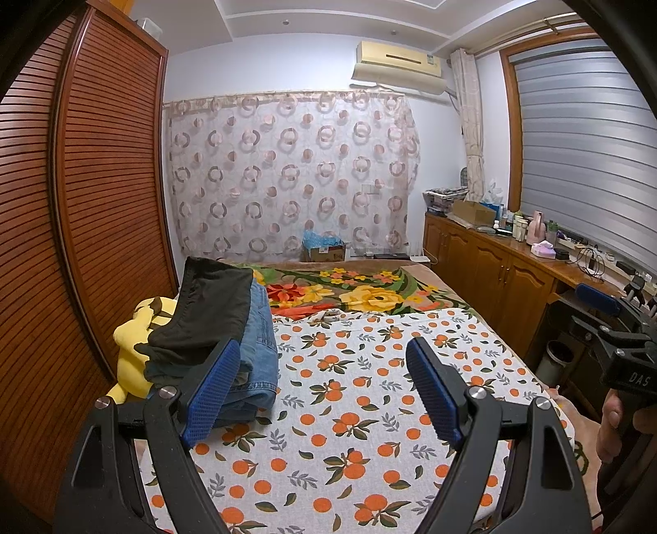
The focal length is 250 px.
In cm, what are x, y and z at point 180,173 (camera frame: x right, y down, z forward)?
(-120.7, -87.8, 178.5)

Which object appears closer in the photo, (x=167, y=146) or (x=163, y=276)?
(x=163, y=276)

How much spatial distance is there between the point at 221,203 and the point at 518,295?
2259 mm

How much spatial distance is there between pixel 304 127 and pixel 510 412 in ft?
7.098

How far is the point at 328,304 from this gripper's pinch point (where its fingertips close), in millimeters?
972

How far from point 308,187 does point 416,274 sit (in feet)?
3.702

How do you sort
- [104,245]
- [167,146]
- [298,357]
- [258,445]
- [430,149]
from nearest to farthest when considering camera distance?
1. [258,445]
2. [298,357]
3. [104,245]
4. [167,146]
5. [430,149]

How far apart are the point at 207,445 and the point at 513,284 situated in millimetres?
1641

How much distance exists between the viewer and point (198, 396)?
0.071 meters

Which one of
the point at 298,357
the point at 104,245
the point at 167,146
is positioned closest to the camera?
the point at 298,357

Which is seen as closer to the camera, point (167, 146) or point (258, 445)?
point (258, 445)

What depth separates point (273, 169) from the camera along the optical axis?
1903 millimetres

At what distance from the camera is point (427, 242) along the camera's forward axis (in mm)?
2245

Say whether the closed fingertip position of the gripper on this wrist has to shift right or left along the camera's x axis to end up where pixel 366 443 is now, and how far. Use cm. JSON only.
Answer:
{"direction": "right", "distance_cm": 5.7}

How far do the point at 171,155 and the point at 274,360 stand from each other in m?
2.173

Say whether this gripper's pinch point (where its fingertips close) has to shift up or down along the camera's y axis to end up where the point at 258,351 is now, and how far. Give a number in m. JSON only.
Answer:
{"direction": "down", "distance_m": 0.068}

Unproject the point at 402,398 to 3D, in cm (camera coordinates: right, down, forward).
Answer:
(12.3, 18.5, 34.3)

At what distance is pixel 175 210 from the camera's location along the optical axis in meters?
1.896

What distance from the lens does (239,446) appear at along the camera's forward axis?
26.2 cm

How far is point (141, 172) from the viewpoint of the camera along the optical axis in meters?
0.838

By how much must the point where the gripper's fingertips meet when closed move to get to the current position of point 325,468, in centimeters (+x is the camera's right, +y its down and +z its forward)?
(0.4, 19.5, 11.2)

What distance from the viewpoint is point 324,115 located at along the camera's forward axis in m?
1.786

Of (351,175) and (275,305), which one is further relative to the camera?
(351,175)

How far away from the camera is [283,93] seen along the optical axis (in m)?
1.671

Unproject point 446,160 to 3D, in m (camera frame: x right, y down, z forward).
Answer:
(1.174, -1.095, 2.007)

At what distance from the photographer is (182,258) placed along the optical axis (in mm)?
2064

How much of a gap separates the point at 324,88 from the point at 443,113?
3.696 feet
